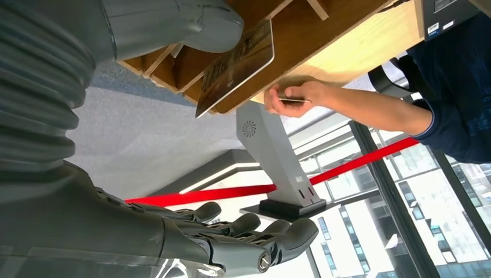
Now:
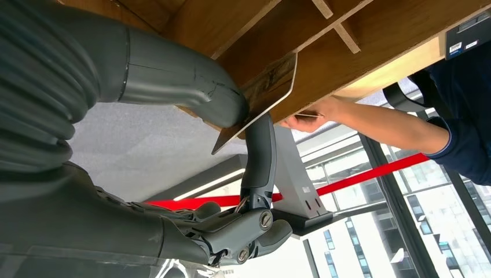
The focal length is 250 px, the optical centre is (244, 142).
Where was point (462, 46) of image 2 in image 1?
[440, 27]
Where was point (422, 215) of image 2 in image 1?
[414, 201]
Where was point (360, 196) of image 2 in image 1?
[353, 185]
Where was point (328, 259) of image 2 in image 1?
[325, 249]
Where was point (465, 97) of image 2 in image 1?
[447, 79]
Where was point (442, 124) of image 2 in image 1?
[425, 106]
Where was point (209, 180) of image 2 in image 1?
[204, 177]
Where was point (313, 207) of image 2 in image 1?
[307, 195]
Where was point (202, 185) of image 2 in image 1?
[197, 182]
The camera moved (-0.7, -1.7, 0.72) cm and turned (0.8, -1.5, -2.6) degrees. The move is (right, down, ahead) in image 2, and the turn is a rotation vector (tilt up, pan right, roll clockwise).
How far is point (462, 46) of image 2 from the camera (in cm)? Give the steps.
Same point in image 1: (440, 27)
Lens distortion: small
Without the rotation = (440, 27) rotated by (-0.8, 1.5, 2.6) degrees = (455, 38)
Disparity in y = 38 − 46 = -8 px, too small to triangulate
Depth by eye ≈ 41.6 cm
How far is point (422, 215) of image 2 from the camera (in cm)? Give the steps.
Same point in image 1: (414, 201)
Lens distortion: small
Without the rotation = (414, 201) rotated by (-0.8, 1.5, 2.6) degrees = (421, 214)
Disparity in x = 421 − 422 = -1 px, too small to triangulate
Depth by eye ≈ 309.1 cm
